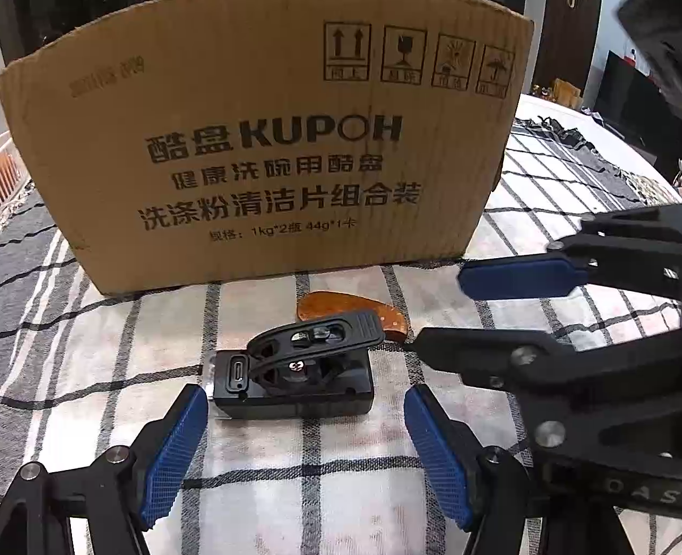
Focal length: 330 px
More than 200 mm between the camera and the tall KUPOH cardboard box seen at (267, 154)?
No.

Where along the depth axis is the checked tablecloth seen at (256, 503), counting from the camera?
105 mm.

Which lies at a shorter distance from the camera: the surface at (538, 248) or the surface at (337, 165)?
The surface at (337, 165).

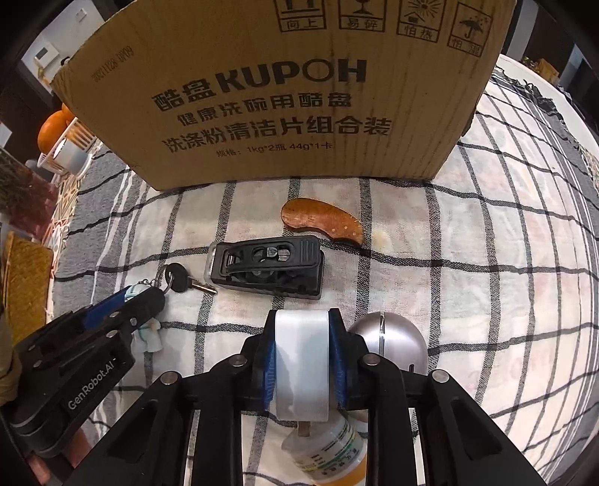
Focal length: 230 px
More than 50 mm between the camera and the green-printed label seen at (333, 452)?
Yes.

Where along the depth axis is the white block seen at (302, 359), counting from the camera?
94 mm.

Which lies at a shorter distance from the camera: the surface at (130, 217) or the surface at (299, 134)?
The surface at (299, 134).

